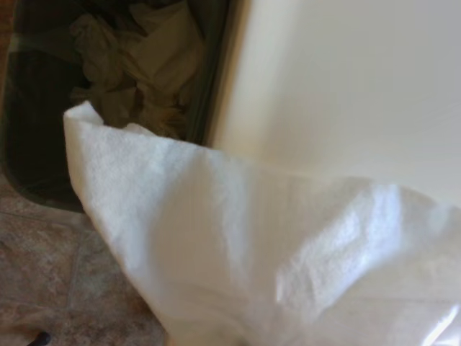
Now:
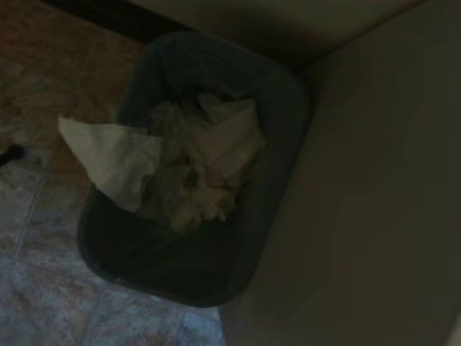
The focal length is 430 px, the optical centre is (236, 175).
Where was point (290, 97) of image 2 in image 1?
out of view
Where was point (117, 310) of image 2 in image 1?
[100, 250]
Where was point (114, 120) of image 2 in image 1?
[13, 32]
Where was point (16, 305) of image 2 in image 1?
out of view
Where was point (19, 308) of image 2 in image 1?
[4, 259]
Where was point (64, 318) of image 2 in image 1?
[49, 264]
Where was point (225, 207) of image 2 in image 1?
[176, 125]
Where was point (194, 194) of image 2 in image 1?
[141, 116]
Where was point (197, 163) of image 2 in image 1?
[140, 82]
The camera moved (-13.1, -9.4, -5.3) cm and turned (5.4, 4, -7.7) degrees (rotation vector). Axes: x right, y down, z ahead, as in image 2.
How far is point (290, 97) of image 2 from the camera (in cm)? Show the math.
In image 1: out of view, so can't triangulate
Estimated depth ≈ 65.0 cm
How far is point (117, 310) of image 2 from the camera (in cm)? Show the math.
In image 1: (100, 250)
Lens distortion: small
Without the rotation = (100, 250) rotated by (-5.4, -4, 7.7) degrees = (51, 273)
Parallax in x = 51 − 117 = -66 px
Pixels from centre = 51 − 236 = -185 px
Depth = (focal length × move right − pixels from centre × move ahead) ÷ parallax = (430 × (-13.1) − (-185) × (-5.3)) ÷ (-66) = (-5633 − 980.5) ÷ (-66) = -6613.5 ÷ (-66) = 100.2 cm
